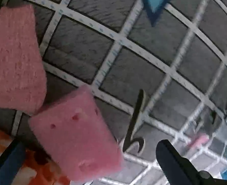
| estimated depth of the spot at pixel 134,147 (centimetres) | 11.0 |
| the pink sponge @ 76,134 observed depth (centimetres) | 9.5 |
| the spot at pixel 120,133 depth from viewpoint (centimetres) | 10.5 |
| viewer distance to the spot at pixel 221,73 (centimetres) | 9.6 |
